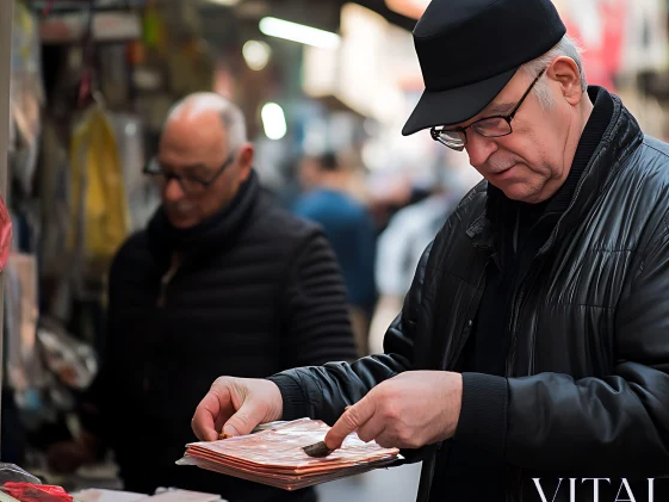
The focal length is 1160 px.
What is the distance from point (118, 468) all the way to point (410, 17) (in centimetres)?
344

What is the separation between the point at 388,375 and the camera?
2916 mm

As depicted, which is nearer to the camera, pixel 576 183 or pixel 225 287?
pixel 576 183

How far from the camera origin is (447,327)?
108 inches

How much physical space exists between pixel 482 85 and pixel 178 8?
461cm

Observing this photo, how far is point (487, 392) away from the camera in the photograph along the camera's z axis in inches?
88.3

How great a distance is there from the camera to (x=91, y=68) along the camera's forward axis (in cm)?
572

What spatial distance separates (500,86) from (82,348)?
149 inches

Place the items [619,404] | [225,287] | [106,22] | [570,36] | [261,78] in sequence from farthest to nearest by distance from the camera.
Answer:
1. [261,78]
2. [106,22]
3. [225,287]
4. [570,36]
5. [619,404]

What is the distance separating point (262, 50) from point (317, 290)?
6737 millimetres

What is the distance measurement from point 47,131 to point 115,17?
0.64 m

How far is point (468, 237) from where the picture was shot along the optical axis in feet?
9.27

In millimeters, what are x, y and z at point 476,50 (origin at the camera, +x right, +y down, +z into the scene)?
(302, -426, 2455)

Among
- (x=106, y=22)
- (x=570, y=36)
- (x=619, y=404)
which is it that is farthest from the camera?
(x=106, y=22)

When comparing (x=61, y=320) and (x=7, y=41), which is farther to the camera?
(x=61, y=320)

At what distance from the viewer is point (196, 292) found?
4199mm

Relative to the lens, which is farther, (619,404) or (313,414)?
(313,414)

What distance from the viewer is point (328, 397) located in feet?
9.12

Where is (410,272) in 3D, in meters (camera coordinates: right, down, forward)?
(0.72, 0.20, 10.88)

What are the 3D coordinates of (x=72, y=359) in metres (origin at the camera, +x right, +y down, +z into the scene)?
(-1.28, 0.53, 5.69)

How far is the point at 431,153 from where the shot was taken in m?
22.2

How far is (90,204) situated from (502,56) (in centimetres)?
341

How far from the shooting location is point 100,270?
5552mm
